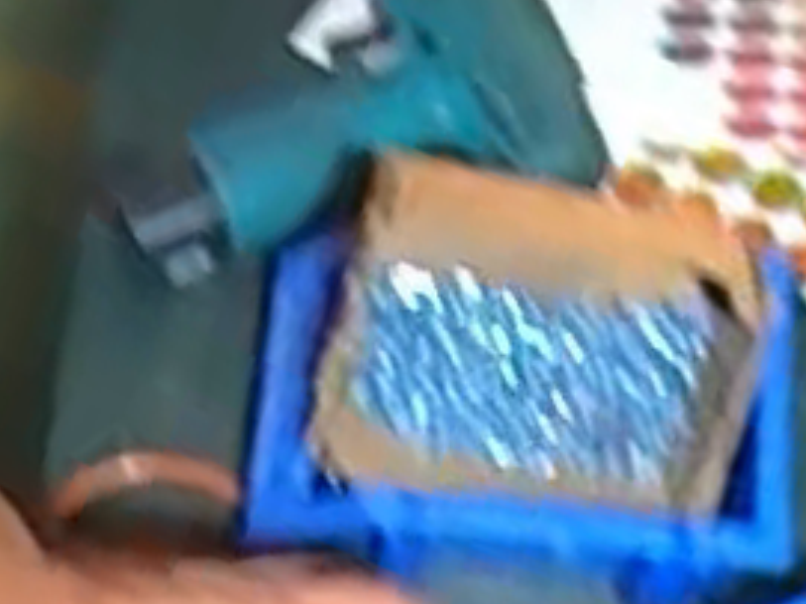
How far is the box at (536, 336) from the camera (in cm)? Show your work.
Opposite edges: (334, 308), (759, 384)
Actual size ≈ 14.5 cm
Size in pixels = √((759 − 334)² + (384 − 308)²) = 432 px
Focal length ≈ 2120 px
Distance = focal length × actual size / size in pixels = 2120 × 14.5 / 432 = 71.2 cm
